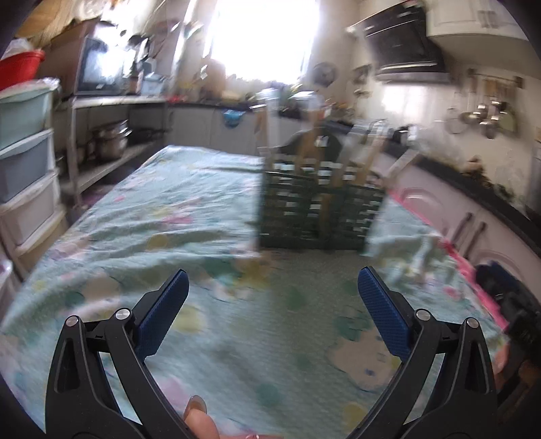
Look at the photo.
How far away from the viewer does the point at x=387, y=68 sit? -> 1.194 m.
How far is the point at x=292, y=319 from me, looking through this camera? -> 0.185 m.
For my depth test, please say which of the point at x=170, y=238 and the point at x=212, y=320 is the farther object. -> The point at x=170, y=238.
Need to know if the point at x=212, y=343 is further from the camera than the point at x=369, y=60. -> Nope.
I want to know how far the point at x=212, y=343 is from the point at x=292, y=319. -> 0.081 m.
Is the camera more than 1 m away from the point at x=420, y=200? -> Nope.
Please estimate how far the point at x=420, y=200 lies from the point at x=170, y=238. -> 0.741 m.
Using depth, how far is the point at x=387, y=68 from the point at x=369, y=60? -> 0.269 m.
